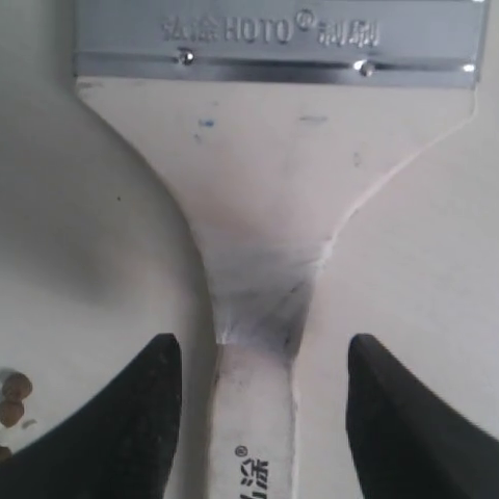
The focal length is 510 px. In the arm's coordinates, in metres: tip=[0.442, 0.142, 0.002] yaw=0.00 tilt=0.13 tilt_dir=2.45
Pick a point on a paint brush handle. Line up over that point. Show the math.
Paint brush handle: pixel (254, 418)
Where the gripper would land: (266, 330)
Error right in the picture ≈ -0.003 m
Error up in the picture ≈ -0.024 m
Picture right, in the arm's axes = (cos(yaw), sin(yaw)) = (cos(0.00), sin(0.00)) = (1.000, 0.000)
Picture up, in the arm's axes = (-sin(yaw), cos(yaw)) = (0.000, 1.000)
Move = error right * picture right + error up * picture up = -0.003 * (1.000, 0.000) + (-0.024) * (0.000, 1.000) = (-0.003, -0.024) m
Goal = tip + move = (0.442, 0.142) + (-0.003, -0.024) = (0.439, 0.118) m
Length of the move = sqrt((-0.003)^2 + (-0.024)^2) = 0.024 m
Lined up already (within 0.02 m)? 0.024 >= 0.02, so no
